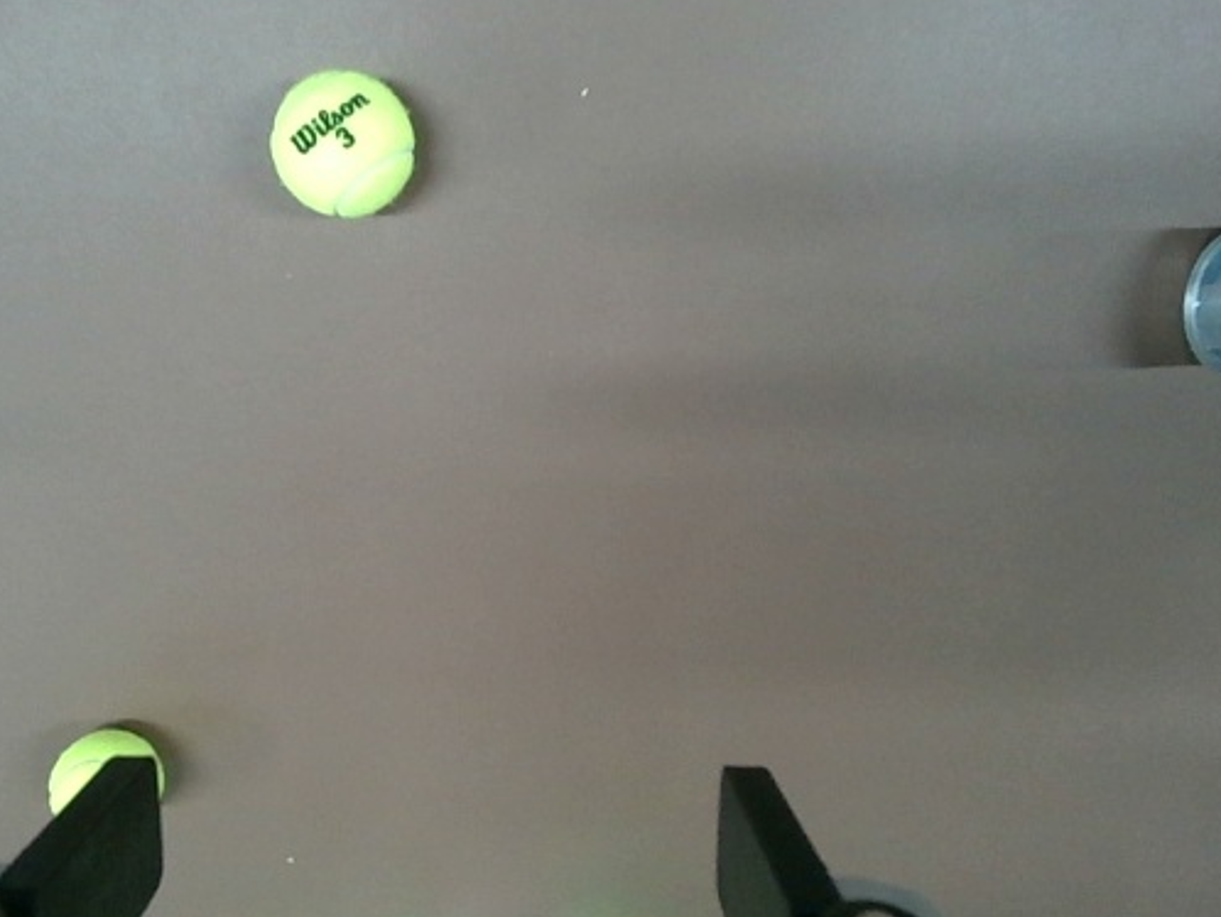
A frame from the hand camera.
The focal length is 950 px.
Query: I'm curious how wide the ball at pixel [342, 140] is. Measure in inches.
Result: Approx. 2.6 inches.
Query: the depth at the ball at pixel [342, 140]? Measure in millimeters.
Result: Approx. 436 millimeters.
